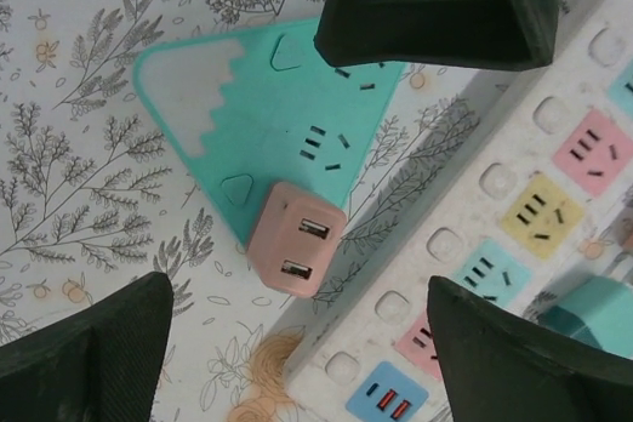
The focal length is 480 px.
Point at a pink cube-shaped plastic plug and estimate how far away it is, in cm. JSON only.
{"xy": [296, 239], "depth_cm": 18.9}
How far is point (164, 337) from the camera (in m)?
0.142
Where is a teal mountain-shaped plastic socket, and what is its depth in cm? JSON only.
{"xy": [250, 114], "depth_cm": 21.9}
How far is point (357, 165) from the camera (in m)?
0.237
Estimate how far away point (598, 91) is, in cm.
23.6
